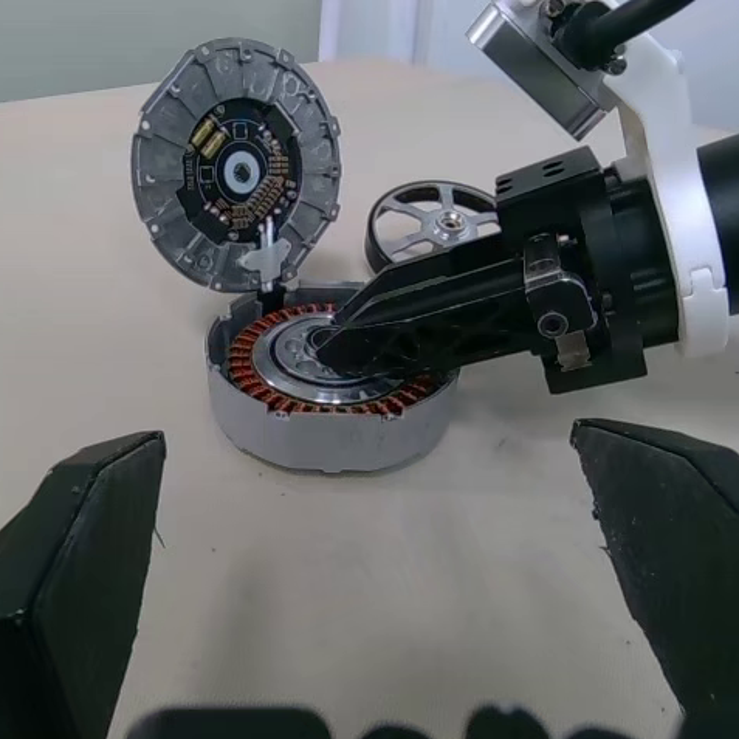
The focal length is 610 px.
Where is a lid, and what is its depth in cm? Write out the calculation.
Pixel: (236, 161)
Endpoints: (236, 39), (236, 292)
Size in pixels = 292 - 39 = 253 px
True size: about 8.0 cm
Distance = focal length * true size / size in pixels = 610 * 8.0 / 253 = 19.3 cm
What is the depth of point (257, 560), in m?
0.164
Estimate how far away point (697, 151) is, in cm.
15.3
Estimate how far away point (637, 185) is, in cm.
15.4
